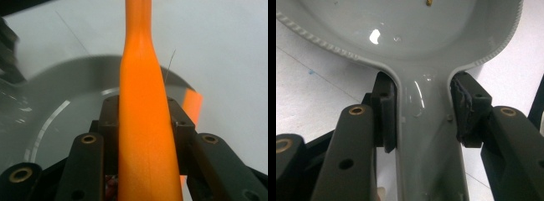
Operator: I'd like the distance from the camera to the orange handle located at (146, 84).
A) 0.148 m B) 0.091 m
Robot: B
Operator: I'd like the distance from the camera to the point at (5, 86).
A) 0.173 m B) 0.538 m C) 0.369 m D) 0.253 m
Robot: A
Operator: I'd like the distance from the camera to the pan located at (49, 126).
A) 0.081 m B) 0.177 m C) 0.037 m D) 0.017 m
Robot: B
Operator: I'd like the distance from the camera to the point at (5, 166).
A) 0.155 m B) 0.088 m
Robot: A
